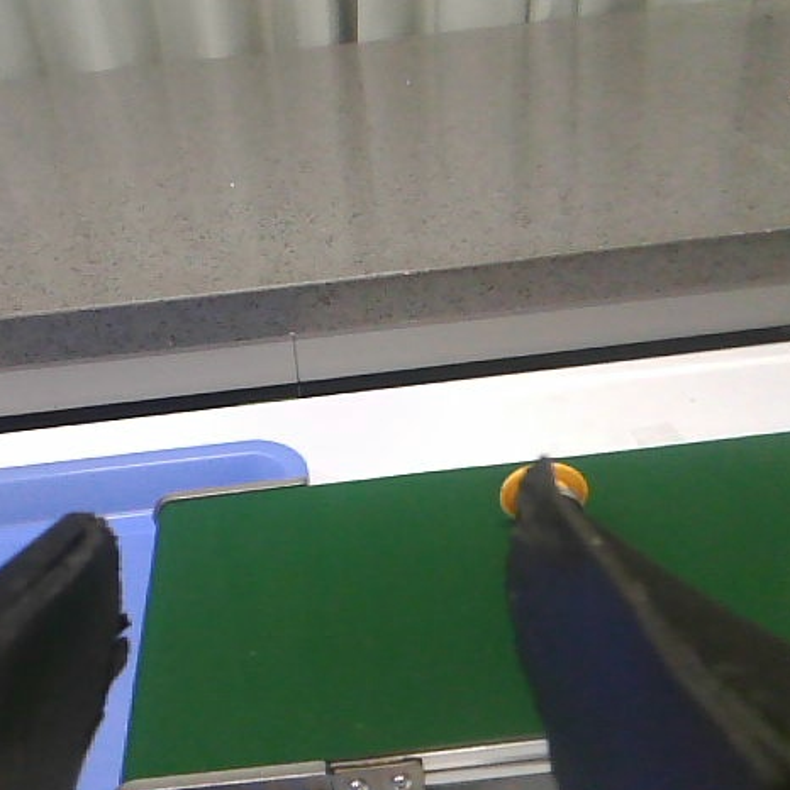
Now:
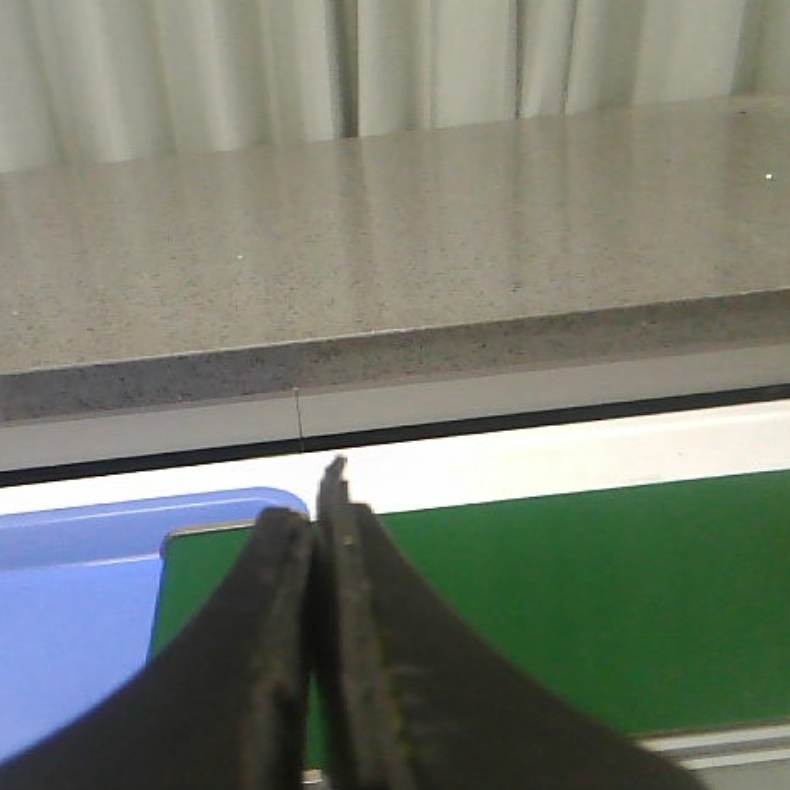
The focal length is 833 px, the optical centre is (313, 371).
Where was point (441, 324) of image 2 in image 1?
[446, 265]
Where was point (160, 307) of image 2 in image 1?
[148, 243]
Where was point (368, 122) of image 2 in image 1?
[368, 25]
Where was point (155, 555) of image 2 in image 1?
[148, 510]
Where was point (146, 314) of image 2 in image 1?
[133, 251]
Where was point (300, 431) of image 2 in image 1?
[297, 375]
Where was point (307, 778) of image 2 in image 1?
on the gripper
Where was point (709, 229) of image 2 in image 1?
[731, 155]
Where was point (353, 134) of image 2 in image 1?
[351, 39]
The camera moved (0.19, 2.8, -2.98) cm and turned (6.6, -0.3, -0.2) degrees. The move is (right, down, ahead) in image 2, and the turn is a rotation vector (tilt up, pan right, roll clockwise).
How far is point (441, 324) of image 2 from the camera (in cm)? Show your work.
Same point in image 1: (446, 265)
Lens distortion: small
With the camera's turn undone = (446, 265) rotated by (-6.6, 0.3, 0.2) degrees = (450, 362)
Disparity in y = 362 - 324 = 38 px
Pixels from centre = 362 - 371 = -9 px
Depth = (focal length * move down - pixels from centre * move ahead) / disparity = (833 * 2.8 - (-9) * (-2.98)) / 38 = (2332.4 - 26.82) / 38 = 2305.58 / 38 = 60.7 cm
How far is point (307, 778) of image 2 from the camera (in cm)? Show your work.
Same point in image 1: it moves with the camera, so can't triangulate
Depth by eye ~ 5.2 cm
